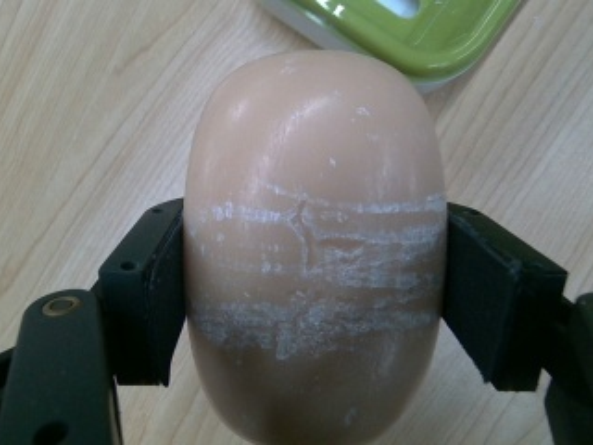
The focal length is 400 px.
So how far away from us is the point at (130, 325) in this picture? approx. 0.067 m
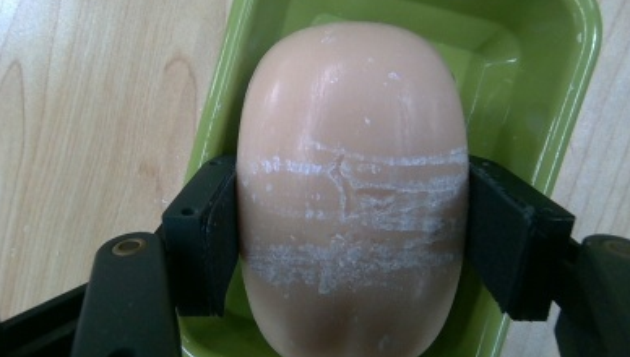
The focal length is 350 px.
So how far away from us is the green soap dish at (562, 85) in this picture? approx. 0.086 m
